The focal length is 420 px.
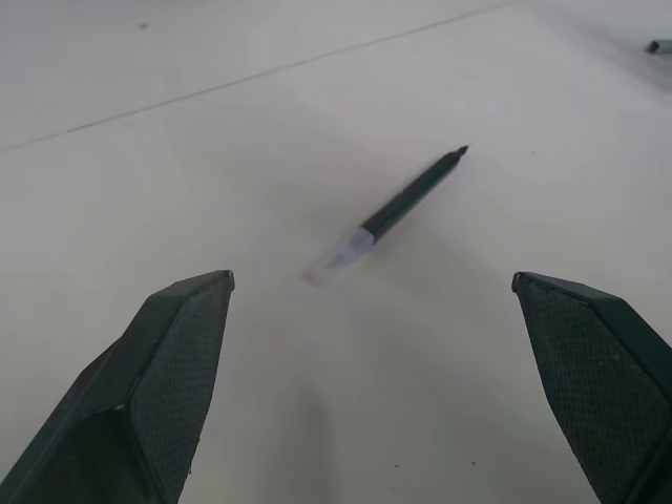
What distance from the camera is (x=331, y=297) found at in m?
0.174

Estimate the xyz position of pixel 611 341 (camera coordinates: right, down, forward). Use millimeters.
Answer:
(45, 14, 67)

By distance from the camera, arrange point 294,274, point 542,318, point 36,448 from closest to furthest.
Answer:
1. point 36,448
2. point 542,318
3. point 294,274

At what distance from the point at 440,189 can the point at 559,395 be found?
6.27 inches

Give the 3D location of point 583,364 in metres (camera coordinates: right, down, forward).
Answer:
(0.045, 0.020, 0.074)

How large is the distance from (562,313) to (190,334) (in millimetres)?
71

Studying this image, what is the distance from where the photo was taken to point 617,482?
64mm

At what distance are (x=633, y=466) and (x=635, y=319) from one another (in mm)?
23

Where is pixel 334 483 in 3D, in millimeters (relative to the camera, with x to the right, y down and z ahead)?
(-1, 71, 127)

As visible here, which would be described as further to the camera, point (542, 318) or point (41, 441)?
point (542, 318)

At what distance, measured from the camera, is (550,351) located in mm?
86

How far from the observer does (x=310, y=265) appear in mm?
186

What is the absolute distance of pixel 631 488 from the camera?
0.063 m

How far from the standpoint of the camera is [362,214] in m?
0.211

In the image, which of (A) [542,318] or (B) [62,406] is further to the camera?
(A) [542,318]

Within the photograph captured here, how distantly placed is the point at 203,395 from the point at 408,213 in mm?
156

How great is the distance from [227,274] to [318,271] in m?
0.085

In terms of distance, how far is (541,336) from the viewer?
9.0cm

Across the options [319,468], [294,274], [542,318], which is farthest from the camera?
[294,274]

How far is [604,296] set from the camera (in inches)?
2.97

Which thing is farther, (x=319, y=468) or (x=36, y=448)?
(x=319, y=468)

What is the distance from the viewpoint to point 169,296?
2.96 inches

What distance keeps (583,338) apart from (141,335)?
0.251 ft
